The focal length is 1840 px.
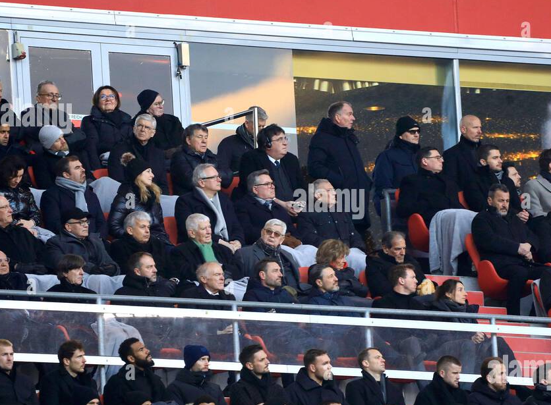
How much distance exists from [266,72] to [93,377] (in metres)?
5.42

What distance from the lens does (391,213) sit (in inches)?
558

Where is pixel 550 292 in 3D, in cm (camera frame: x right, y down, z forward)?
(193, 63, 1289)

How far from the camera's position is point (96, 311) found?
11.0m

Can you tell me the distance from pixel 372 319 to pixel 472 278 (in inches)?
84.8

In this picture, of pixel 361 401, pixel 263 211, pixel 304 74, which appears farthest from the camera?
pixel 304 74

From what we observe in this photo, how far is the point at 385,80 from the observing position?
16139mm

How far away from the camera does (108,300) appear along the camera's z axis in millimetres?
11159

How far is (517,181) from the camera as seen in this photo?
14245 mm

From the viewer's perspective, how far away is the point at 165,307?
11250 mm

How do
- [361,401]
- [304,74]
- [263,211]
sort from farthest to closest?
[304,74] > [263,211] > [361,401]

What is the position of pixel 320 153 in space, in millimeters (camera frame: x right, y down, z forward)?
(347, -375, 14184)

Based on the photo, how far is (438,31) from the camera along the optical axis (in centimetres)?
1635

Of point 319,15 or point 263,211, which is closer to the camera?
point 263,211

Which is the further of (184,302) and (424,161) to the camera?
(424,161)

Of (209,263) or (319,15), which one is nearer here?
(209,263)

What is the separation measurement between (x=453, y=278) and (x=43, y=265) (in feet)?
9.02

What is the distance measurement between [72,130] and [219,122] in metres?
2.16

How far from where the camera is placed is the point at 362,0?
16.2 meters

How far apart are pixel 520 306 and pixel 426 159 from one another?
1.44 metres

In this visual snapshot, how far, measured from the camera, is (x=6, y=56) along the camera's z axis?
15012mm

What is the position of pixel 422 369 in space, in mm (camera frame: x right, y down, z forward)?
(931, 1059, 11626)

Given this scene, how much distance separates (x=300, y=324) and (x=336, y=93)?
484cm
